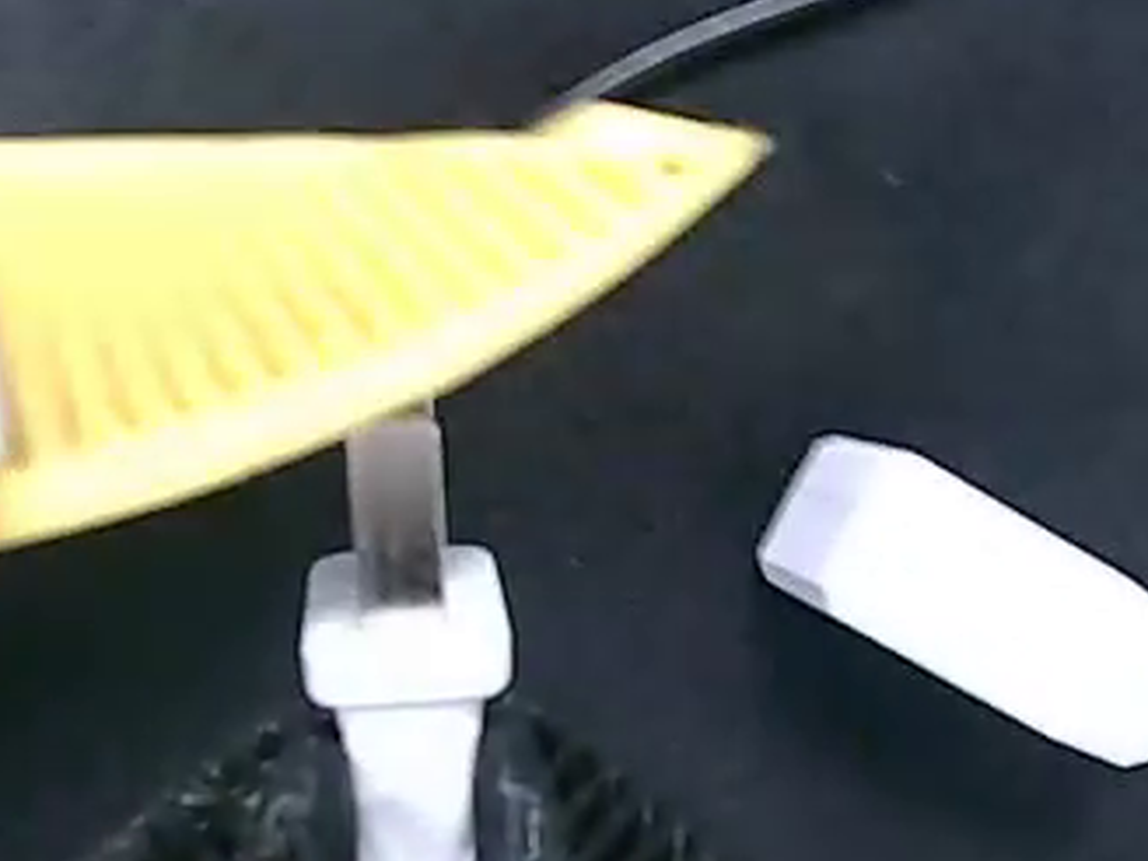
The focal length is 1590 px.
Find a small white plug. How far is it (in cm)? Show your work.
Position in the image: (880, 540)
Opposite edges: (951, 680), (1039, 525)
Size in the image = √((1039 - 951)² + (680 - 525)²) = 178 px
Actual size ≈ 2.0 cm
Depth = focal length × actual size / size in the image = 1590 × 2.0 / 178 = 17.9 cm
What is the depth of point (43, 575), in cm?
20.6
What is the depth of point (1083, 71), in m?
0.205
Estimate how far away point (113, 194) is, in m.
0.094
